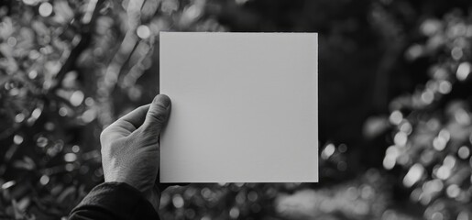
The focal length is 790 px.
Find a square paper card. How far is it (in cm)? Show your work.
Position in the image: (240, 107)
Opposite edges: (161, 93), (317, 118)
Span in pixels = √((317 − 161)² + (118 − 93)²) = 158 px
Actual span ≈ 20.5 cm
Depth = focal length × actual span ÷ span in pixels = 790 × 20.5 ÷ 158 = 102.5 cm
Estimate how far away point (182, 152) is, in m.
1.00
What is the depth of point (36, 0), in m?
1.32
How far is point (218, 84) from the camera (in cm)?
102.5
